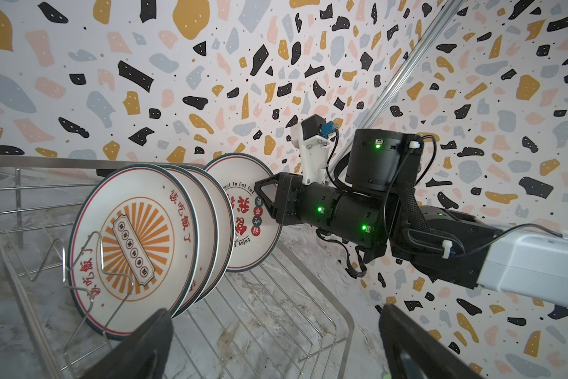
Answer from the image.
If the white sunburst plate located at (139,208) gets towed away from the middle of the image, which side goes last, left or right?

right

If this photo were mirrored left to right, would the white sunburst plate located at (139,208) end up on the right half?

yes

